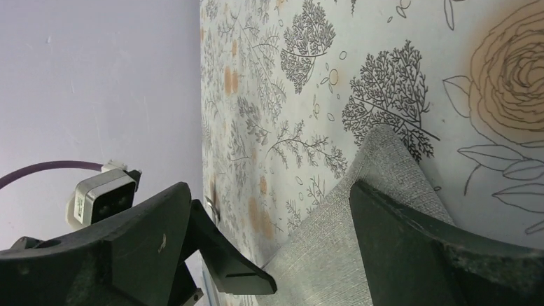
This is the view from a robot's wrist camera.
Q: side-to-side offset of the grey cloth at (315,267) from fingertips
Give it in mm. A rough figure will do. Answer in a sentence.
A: The left/right displacement of the grey cloth relative to the tool tip is 30 millimeters right.
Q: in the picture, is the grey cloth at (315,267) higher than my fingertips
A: No.
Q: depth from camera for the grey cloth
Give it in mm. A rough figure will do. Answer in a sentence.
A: The grey cloth has a depth from the camera of 200 millimeters.
